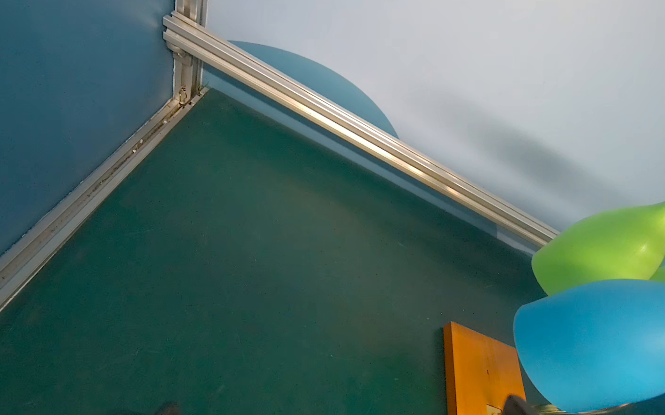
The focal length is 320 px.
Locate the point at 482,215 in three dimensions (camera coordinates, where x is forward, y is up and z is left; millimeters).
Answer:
(546, -15, -261)

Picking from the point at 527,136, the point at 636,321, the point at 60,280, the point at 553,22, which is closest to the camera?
the point at 636,321

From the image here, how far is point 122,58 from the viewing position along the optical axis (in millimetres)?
396

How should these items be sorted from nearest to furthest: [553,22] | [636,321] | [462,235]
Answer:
[636,321] → [553,22] → [462,235]

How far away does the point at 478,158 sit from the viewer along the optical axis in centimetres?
54.5

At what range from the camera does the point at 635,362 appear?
18.6cm

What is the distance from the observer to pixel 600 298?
8.31 inches

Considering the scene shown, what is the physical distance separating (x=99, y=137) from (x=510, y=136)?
578 mm

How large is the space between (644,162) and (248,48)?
0.635 m

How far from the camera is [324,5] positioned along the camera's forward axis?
447 millimetres

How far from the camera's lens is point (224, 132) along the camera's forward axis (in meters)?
0.493

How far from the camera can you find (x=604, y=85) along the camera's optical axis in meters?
0.435

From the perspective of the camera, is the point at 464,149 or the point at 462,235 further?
the point at 462,235

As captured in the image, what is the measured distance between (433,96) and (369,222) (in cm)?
20.4

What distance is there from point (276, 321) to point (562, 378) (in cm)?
27.0

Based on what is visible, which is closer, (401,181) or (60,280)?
(60,280)

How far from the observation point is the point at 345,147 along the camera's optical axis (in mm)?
563

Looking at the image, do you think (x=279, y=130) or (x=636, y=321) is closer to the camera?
(x=636, y=321)

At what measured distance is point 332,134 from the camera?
21.74 inches

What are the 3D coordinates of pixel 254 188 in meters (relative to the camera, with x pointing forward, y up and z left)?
(0.454, 0.022, 0.110)

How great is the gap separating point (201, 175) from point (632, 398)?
466mm

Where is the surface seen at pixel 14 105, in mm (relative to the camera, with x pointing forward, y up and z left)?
(288, 82, 273)

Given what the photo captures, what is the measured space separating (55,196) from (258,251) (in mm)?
225
